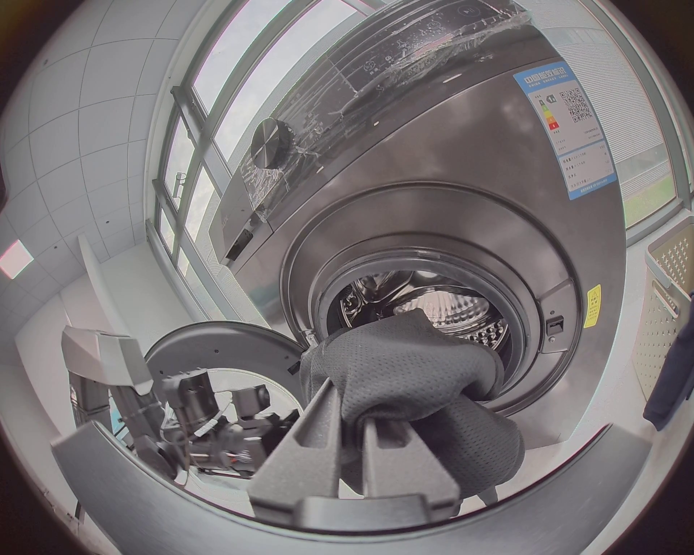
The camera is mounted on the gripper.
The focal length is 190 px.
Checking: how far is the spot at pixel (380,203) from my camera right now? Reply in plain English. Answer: Maybe 0.173 metres.
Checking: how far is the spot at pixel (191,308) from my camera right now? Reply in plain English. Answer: Maybe 2.957 metres.
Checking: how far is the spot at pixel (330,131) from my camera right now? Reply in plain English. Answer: Maybe 0.143 metres.
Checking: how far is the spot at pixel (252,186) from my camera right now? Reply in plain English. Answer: Maybe 0.222 metres.
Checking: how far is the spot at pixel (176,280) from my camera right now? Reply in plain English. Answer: Maybe 2.831 metres.
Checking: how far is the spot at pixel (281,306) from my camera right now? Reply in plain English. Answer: Maybe 0.339 metres.
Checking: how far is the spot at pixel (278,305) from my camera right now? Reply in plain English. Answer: Somewhere near 0.342 metres.
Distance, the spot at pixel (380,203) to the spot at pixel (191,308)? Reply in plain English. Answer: I get 4.189 metres.
